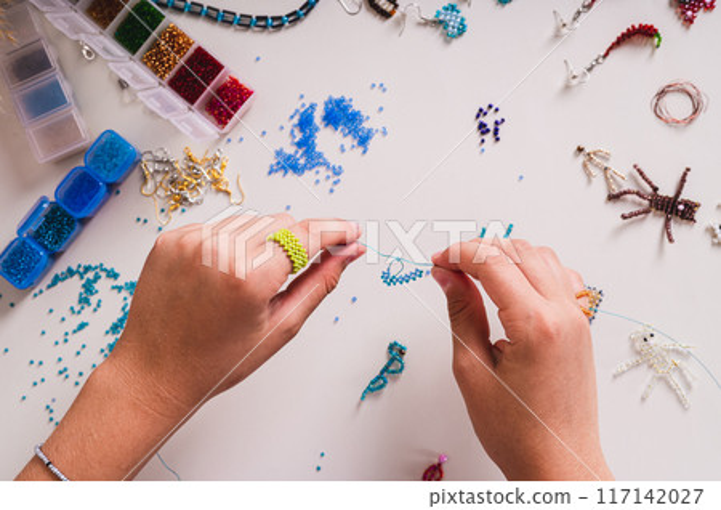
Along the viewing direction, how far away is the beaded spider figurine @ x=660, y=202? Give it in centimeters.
47.0 centimeters.
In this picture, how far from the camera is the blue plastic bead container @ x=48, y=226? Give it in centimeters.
47.8 centimeters.
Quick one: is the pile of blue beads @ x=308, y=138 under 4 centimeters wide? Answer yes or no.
No.
